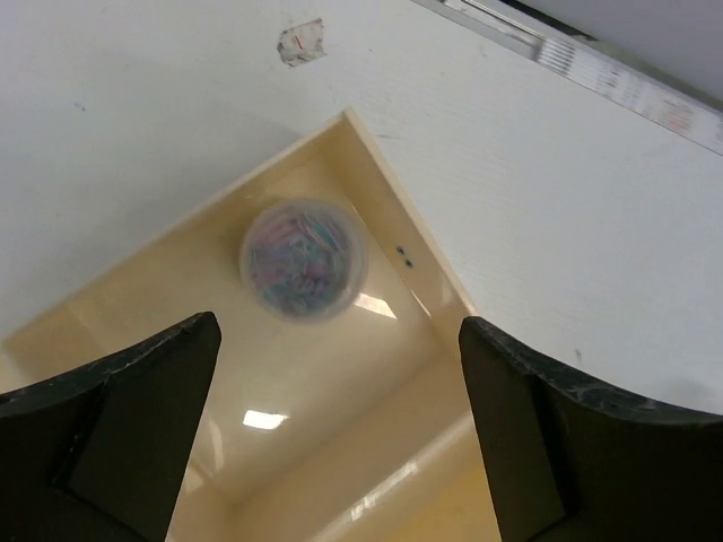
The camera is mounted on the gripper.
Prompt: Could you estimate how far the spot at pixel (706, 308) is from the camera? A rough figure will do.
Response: About 32 cm.

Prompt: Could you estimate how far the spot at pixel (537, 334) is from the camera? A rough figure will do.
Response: About 29 cm.

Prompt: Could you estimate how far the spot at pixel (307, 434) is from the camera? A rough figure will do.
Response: About 26 cm.

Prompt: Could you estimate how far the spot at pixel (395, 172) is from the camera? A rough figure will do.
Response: About 27 cm.

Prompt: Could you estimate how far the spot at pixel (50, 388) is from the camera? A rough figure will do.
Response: About 8 cm.

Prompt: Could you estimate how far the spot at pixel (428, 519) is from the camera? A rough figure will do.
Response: About 27 cm.

